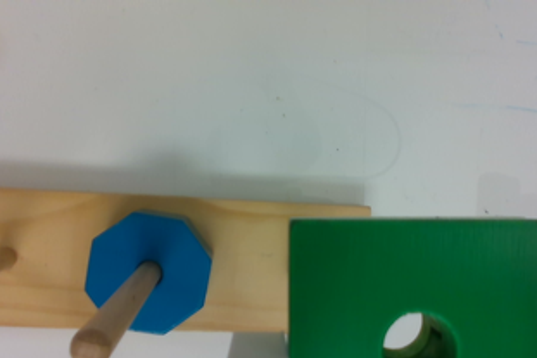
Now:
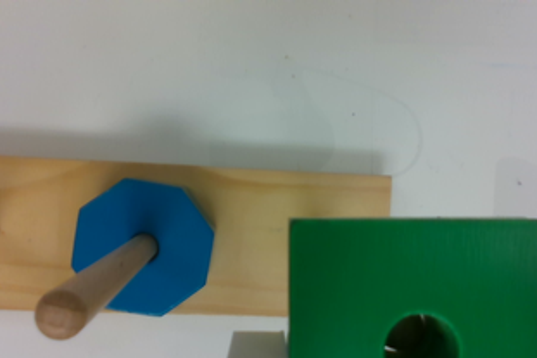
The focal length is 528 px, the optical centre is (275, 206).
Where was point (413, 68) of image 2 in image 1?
[391, 108]
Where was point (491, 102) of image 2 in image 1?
[461, 139]
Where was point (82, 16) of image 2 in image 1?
[93, 62]
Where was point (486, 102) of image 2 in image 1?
[457, 139]
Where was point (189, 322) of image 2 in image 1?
[188, 337]
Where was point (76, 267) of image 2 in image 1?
[91, 293]
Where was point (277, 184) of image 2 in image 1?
[268, 214]
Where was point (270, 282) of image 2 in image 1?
[262, 302]
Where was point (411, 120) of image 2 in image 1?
[390, 155]
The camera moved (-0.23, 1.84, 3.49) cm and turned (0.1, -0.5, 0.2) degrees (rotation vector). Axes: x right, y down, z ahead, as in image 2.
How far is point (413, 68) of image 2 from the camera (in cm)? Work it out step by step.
Same point in image 1: (391, 108)
Lens distortion: small
Corrected for the turn = (391, 108) rotated by (-0.1, 0.5, -0.2) degrees = (395, 108)
Parallax in y = 108 - 68 = 40 px
Pixels from centre = 108 - 206 = -98 px
Depth = (focal length * move down - pixels from centre * move ahead) / parallax = (528 * 1.84 - (-98) * 3.49) / 40 = (971.52 - (-342.02)) / 40 = 1313.54 / 40 = 32.8 cm
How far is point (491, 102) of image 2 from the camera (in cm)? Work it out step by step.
Same point in image 1: (461, 139)
Lens distortion: small
Corrected for the turn = (461, 139) rotated by (-0.1, 0.5, -0.2) degrees = (466, 139)
Parallax in y = 139 - 102 = 37 px
Pixels from centre = 139 - 206 = -67 px
Depth = (focal length * move down - pixels from centre * move ahead) / parallax = (528 * 1.84 - (-67) * 3.49) / 37 = (971.52 - (-233.83)) / 37 = 1205.35 / 37 = 32.6 cm
